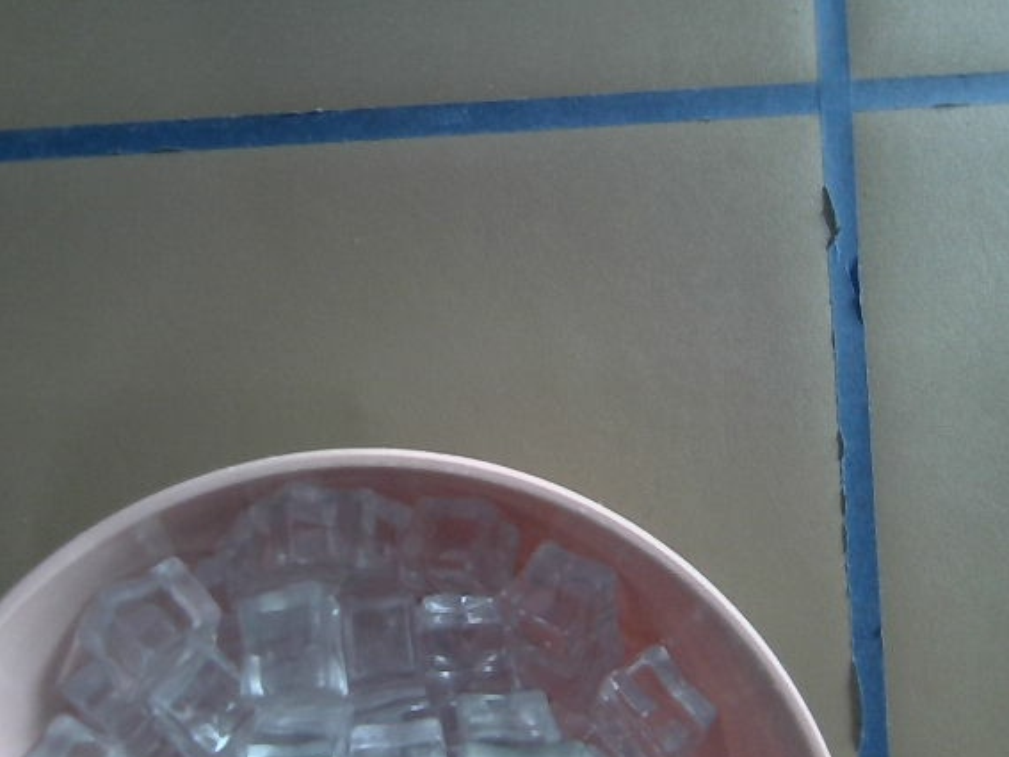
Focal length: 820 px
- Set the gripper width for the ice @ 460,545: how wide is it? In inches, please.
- Looks like 1.2 inches.
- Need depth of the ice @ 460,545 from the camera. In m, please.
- It's roughly 0.212 metres from the lens.
